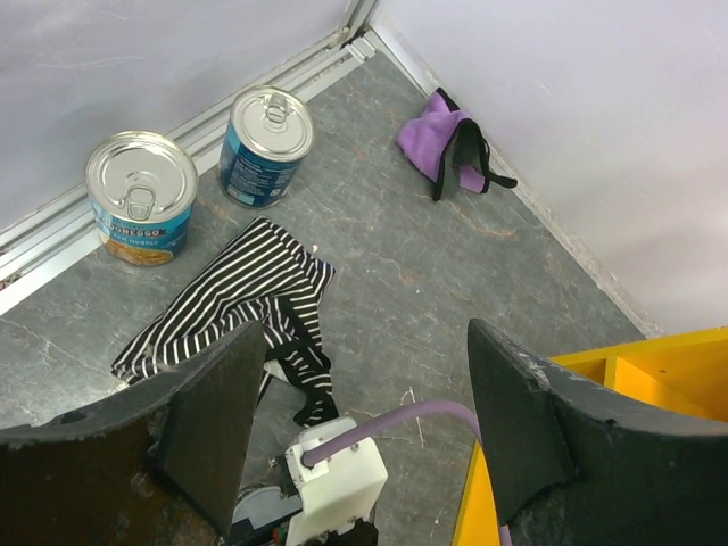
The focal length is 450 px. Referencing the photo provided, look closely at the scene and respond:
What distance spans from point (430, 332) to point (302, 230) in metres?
0.205

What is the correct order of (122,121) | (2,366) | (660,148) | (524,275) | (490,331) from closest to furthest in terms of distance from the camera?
(490,331)
(2,366)
(122,121)
(660,148)
(524,275)

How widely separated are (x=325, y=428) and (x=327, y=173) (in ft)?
1.231

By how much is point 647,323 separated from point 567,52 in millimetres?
453

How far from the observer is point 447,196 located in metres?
0.640

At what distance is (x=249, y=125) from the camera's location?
42.3 cm

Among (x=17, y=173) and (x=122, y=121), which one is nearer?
(x=17, y=173)

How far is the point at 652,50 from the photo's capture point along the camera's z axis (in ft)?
1.636

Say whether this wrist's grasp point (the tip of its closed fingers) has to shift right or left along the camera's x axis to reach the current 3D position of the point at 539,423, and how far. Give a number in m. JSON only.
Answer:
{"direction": "right", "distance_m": 0.035}

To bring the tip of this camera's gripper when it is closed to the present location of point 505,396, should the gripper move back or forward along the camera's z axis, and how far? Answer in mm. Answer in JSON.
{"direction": "back", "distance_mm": 42}

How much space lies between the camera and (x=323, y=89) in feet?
2.011

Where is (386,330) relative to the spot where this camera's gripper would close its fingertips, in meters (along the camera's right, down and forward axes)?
(0.021, 0.051, 0.390)

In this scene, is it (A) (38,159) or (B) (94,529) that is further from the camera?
(A) (38,159)

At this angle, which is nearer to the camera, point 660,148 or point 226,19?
point 226,19

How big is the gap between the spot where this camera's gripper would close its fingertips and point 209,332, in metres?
0.290

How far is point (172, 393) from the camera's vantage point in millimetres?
87

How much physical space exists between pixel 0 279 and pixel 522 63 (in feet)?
2.119

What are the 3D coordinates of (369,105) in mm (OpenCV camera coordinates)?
(-3, -240, 637)

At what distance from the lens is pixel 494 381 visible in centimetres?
11.6

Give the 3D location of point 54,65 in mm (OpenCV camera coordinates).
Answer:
(-241, -157, 334)

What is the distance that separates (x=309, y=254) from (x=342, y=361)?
5.07 inches

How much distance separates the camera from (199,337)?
395 mm

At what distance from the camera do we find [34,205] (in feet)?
1.476

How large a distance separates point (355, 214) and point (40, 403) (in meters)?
0.377

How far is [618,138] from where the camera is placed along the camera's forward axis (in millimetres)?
576

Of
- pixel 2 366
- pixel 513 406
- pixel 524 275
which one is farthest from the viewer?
pixel 524 275

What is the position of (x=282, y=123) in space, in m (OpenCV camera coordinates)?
(-0.088, -0.148, 0.440)
